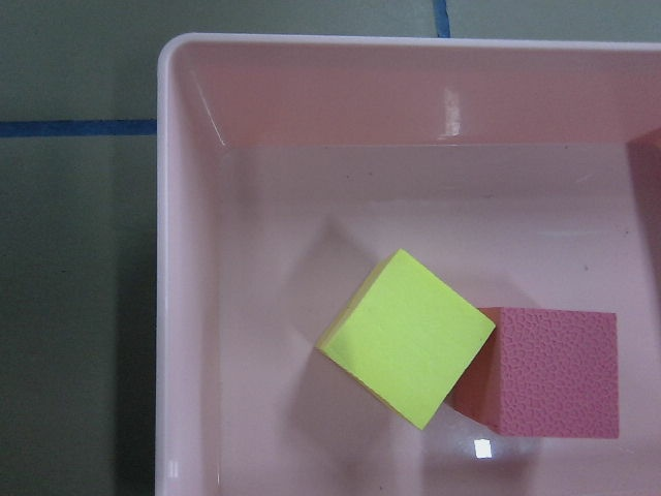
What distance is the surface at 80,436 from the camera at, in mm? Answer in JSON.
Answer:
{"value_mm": 266}
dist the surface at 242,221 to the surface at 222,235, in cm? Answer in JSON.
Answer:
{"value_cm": 1.4}
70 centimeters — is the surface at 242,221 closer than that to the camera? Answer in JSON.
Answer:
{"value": true}
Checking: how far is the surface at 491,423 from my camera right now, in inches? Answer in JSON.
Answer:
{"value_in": 9.3}
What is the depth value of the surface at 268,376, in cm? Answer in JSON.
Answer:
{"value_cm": 28.1}
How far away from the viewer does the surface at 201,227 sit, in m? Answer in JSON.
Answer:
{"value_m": 0.248}
